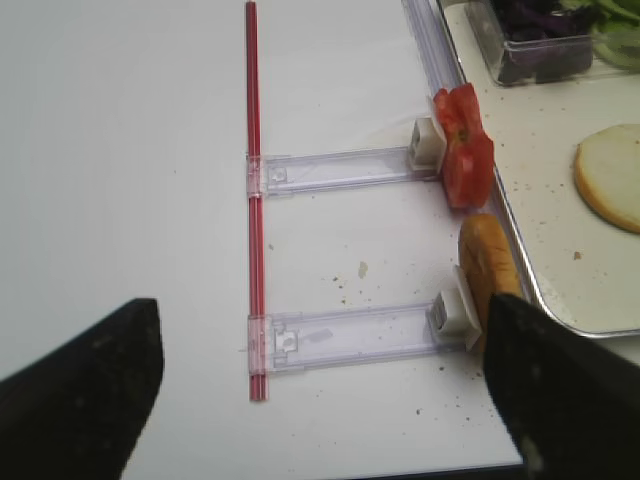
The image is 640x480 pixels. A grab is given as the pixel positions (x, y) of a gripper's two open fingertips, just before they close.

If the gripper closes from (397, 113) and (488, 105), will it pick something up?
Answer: Yes

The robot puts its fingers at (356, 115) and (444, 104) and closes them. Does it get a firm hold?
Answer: No

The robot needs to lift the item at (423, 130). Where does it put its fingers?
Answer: [[408, 164], [491, 104]]

